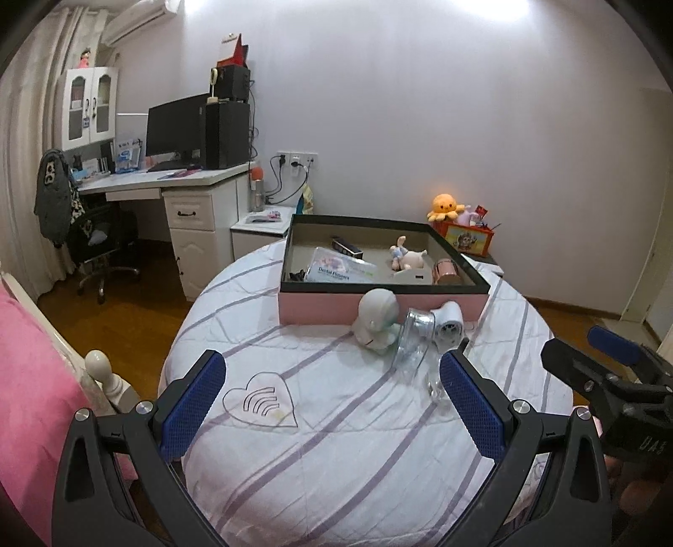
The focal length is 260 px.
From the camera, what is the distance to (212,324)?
284 millimetres

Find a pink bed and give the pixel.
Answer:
(30, 378)

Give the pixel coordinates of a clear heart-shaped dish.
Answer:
(261,401)

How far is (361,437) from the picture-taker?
18.7cm

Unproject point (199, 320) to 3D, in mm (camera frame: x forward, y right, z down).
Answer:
(289, -162, 54)

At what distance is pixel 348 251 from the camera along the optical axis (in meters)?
0.45

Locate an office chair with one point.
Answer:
(97, 248)

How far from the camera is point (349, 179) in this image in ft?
4.70

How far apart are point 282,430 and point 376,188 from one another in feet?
4.71

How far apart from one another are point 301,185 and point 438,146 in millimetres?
834

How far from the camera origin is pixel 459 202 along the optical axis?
1.38 m

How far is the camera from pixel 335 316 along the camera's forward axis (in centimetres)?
30.4

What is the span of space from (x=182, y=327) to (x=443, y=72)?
5.368ft

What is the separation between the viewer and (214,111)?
1.00 m

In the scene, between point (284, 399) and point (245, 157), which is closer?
point (284, 399)

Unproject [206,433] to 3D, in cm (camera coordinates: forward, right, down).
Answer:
(17.4, -10.6, 13.4)

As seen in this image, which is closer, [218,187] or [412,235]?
[412,235]

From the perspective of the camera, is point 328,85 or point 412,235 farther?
point 328,85

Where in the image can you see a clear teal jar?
(414,336)

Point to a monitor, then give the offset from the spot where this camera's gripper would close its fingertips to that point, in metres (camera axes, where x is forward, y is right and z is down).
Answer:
(175, 128), offset (1.084, -0.969, -0.964)

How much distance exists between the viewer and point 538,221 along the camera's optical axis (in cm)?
131.2

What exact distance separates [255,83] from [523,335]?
5.543 ft
